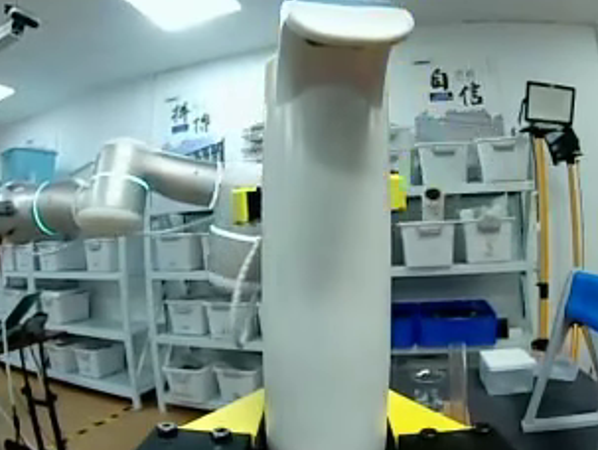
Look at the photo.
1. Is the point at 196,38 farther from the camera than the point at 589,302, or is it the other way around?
the point at 196,38
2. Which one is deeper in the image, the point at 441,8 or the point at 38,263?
the point at 38,263
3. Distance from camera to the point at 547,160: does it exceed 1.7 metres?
yep
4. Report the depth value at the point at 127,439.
2.08 metres
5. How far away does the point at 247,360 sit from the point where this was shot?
2.67 metres
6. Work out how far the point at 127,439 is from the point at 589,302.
2.45 metres
